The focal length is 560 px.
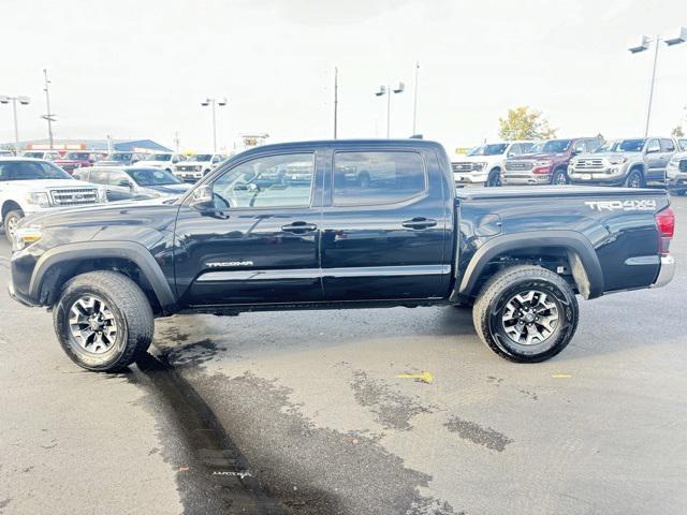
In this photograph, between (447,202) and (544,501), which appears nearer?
(544,501)

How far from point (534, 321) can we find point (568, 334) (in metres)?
0.28

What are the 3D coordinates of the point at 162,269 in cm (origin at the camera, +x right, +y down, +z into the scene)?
(-144, 10, 443)

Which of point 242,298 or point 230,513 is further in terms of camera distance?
point 242,298

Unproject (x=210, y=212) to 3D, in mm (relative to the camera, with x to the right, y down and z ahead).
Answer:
(-1058, -356, 4430)

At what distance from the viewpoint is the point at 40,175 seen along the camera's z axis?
37.9 feet

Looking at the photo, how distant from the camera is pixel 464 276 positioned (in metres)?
4.59

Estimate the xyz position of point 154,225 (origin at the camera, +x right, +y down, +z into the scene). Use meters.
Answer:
(-1.51, -0.25, 4.41)

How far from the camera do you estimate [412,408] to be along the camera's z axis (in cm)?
382

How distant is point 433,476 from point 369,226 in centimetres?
208

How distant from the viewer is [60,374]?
444 centimetres

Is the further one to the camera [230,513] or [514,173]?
[514,173]

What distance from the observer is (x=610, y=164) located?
17938 mm

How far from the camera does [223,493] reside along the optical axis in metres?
2.86

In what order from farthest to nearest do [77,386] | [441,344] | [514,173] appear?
1. [514,173]
2. [441,344]
3. [77,386]

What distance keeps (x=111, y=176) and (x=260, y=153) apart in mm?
11247

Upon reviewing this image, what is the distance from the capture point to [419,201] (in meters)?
4.56

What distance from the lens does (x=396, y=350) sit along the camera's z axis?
16.3ft

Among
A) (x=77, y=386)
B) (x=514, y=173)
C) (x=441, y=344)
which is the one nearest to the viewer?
(x=77, y=386)

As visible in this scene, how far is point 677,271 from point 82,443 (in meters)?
7.96

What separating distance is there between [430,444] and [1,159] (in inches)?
445

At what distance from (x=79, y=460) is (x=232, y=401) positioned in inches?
41.6

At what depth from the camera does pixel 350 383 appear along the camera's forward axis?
4254 millimetres
